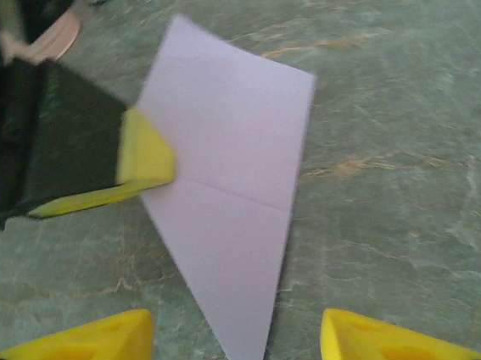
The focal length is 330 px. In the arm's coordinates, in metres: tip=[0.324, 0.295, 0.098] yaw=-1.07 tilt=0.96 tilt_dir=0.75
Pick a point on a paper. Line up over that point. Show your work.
Paper: at (229, 108)
Where the gripper would land: (290, 343)
Offset right in the picture ≈ -0.022 m
Offset up in the picture ≈ 0.132 m
Picture right, in the arm's axes = (cos(yaw), sin(yaw)) = (cos(-1.07), sin(-1.07)) = (0.480, -0.877)
Picture up, in the arm's axes = (-sin(yaw), cos(yaw)) = (0.877, 0.480)
Move = offset right × picture right + offset up × picture up = -0.022 × (0.480, -0.877) + 0.132 × (0.877, 0.480) = (0.105, 0.083) m
Target = tip + move = (0.324, 0.295) + (0.105, 0.083) = (0.429, 0.378) m
Distance to move = √(0.105² + 0.083²) = 0.134 m
Lined up before the move (within 0.02 m)? 0.134 ≥ 0.02, so no
